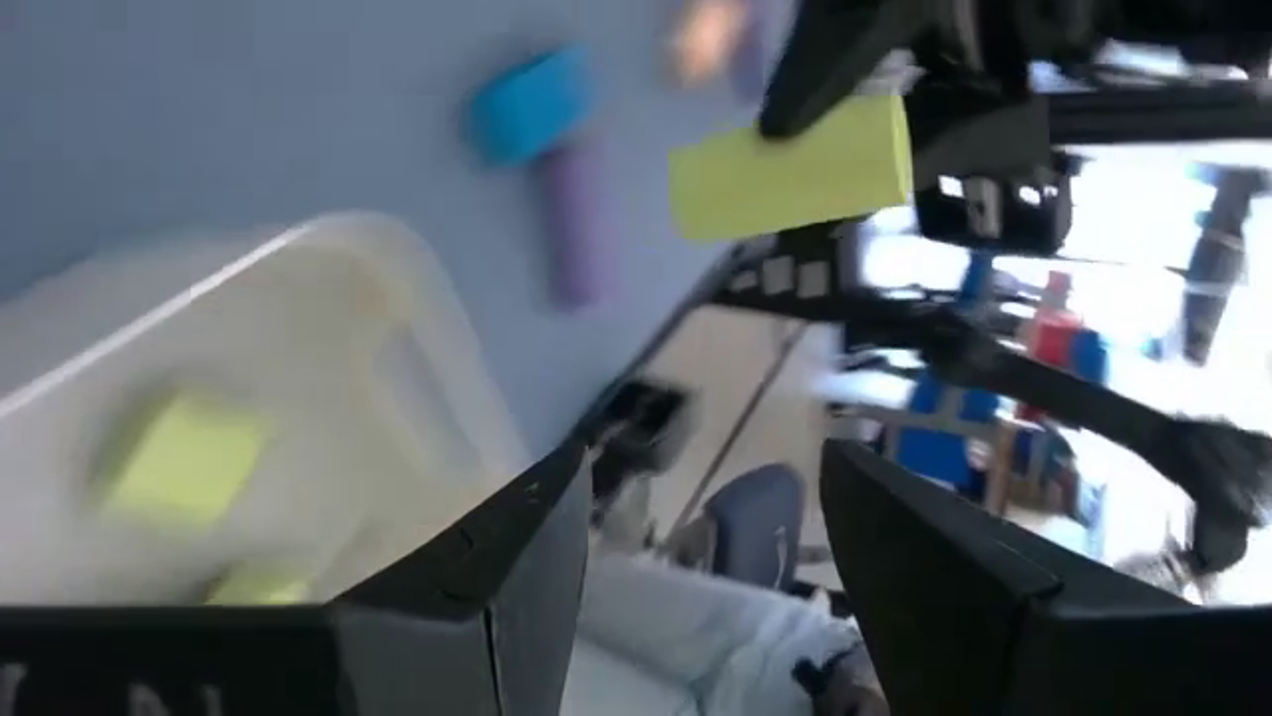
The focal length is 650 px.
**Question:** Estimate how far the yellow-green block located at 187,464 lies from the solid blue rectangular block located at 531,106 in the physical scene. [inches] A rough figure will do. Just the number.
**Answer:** 7

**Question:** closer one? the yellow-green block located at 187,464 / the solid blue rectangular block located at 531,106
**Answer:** yellow-green block

